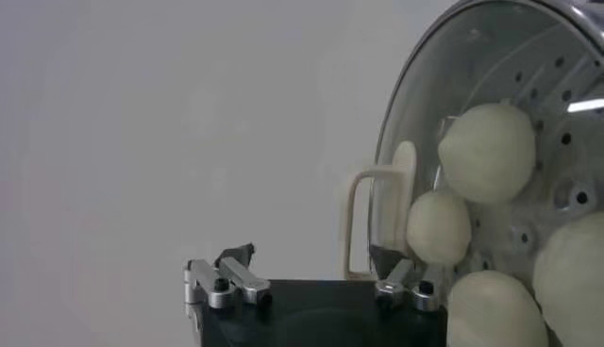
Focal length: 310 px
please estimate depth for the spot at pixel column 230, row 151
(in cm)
50.1
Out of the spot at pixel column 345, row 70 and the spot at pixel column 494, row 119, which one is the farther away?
spot at pixel column 345, row 70
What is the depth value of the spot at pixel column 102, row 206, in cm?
50.1
